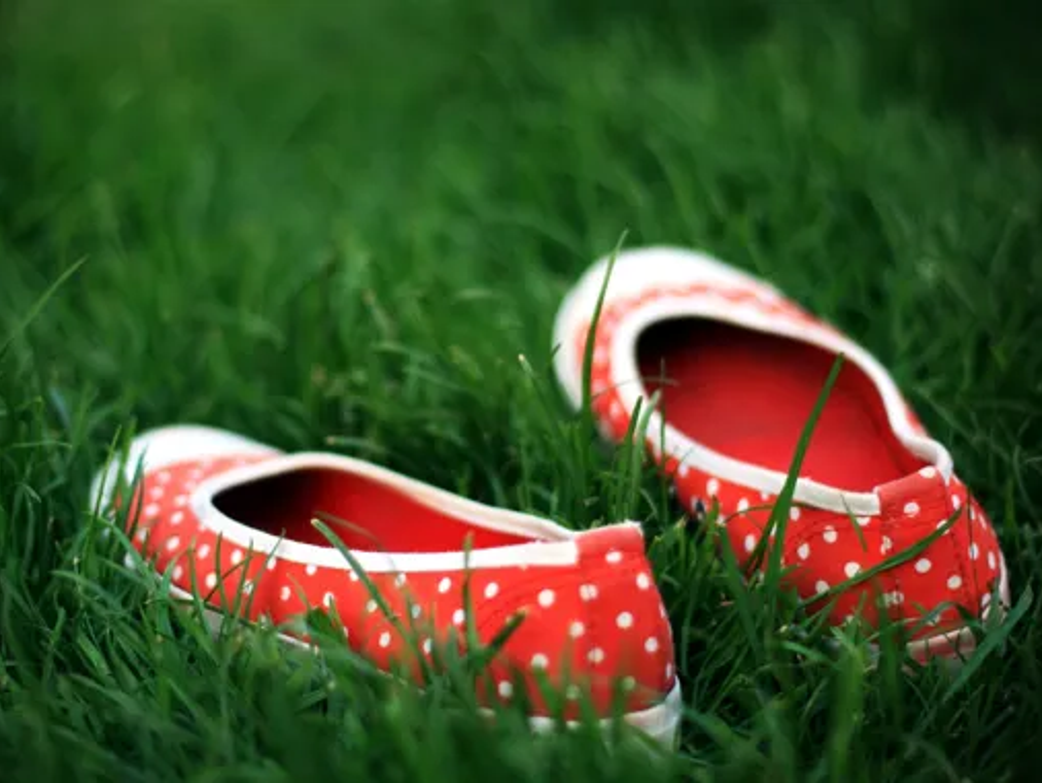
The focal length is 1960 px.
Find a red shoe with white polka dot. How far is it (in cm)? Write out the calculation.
Pixel: (404, 571)
Edges: (103, 472), (672, 658)
Apparent size = sqrt((672 - 103)^2 + (658 - 472)^2) = 599 px
Physical size ≈ 22.0 cm
Depth = focal length * physical size / apparent size = 1960 * 22.0 / 599 = 72.0 cm
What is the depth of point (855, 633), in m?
0.716
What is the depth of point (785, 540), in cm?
74.0
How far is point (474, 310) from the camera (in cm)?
98.3
